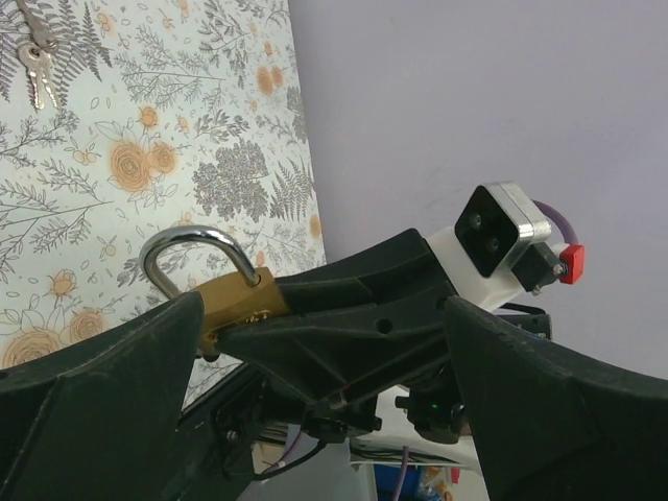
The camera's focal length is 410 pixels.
Does the thin key at pixel (45, 39) fail to be farther from the lens than the brass padlock at pixel (242, 296)?
No
Suppose one were moved onto the camera's line of sight to the other, both keeping their distances. Which of the brass padlock at pixel (242, 296) or the thin key at pixel (45, 39) would be blocked?
The thin key
If an outpainting tool extended the scene outward past the brass padlock at pixel (242, 296), away from the thin key at pixel (45, 39), which border would grow, right or left?
Right
If the small silver key at pixel (36, 60) is pushed straight away from the brass padlock at pixel (242, 296), which way does the small silver key at pixel (36, 60) slide in the image, right or left?
Left
Which way does the small silver key at pixel (36, 60) travel if it's shoved inward, toward the photo's middle, left or right?
Right
After a vertical cut through the gripper's center, which piece, right or left, should I keep to get rid of the thin key at pixel (45, 39)?
Right
